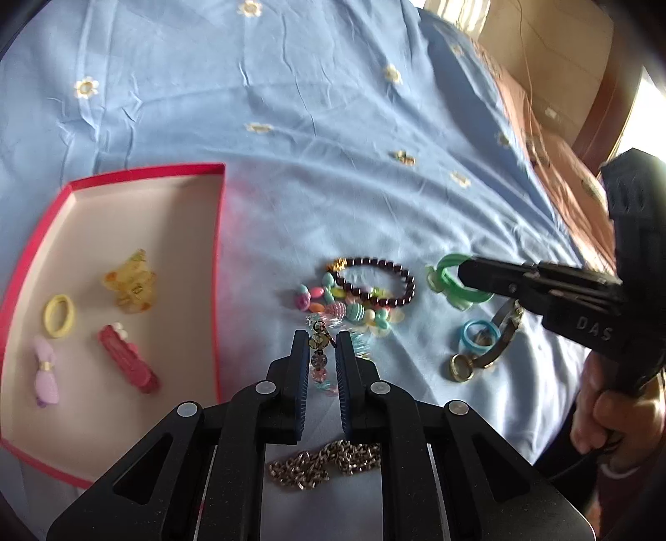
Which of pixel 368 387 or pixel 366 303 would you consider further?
pixel 366 303

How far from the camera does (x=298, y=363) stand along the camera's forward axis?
88mm

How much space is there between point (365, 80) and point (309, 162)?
0.992ft

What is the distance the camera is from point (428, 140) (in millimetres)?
458

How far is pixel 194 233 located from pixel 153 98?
304 mm

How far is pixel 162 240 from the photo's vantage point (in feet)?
0.638

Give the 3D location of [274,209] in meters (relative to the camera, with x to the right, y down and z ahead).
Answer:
(-0.046, -0.064, 0.242)

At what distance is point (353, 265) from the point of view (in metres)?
0.221

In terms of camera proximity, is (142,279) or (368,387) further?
(142,279)

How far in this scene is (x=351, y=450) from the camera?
0.414ft

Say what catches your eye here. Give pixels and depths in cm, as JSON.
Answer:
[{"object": "wrinkled blue daisy-print sheet", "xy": [333, 174], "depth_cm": 27.8}]

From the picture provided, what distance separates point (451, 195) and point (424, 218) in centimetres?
7.9

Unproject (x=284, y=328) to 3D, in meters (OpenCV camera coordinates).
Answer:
(-0.026, 0.037, 0.173)

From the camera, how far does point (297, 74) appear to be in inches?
14.23

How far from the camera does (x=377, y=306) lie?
19.7 cm

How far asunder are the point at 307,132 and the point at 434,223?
0.232 metres

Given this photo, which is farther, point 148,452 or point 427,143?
point 427,143

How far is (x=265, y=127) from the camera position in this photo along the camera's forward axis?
331 mm
